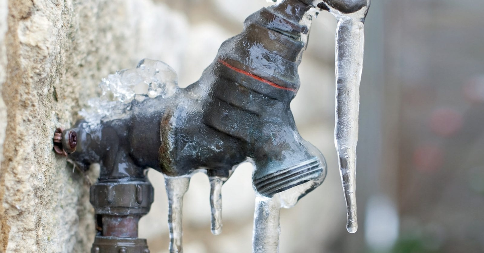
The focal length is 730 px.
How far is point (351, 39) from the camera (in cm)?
25.1
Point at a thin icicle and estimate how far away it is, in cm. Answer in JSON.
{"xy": [216, 203], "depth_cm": 28.4}
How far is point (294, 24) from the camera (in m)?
0.255
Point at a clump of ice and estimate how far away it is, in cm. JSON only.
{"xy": [130, 90], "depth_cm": 28.8}
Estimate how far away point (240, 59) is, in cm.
25.7
